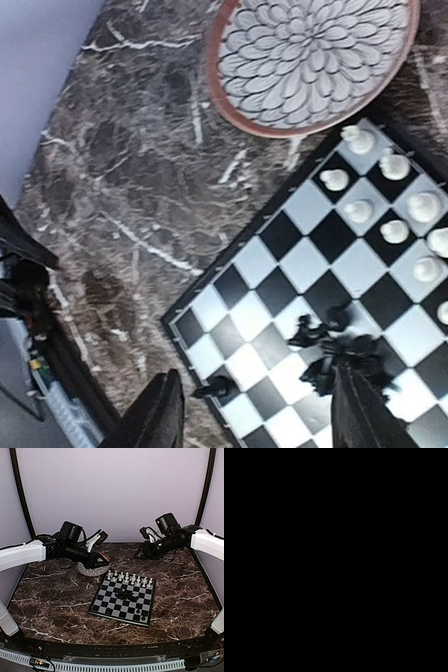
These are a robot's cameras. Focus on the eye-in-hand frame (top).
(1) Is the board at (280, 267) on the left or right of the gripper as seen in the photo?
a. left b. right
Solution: b
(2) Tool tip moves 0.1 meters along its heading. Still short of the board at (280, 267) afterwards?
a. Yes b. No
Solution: a
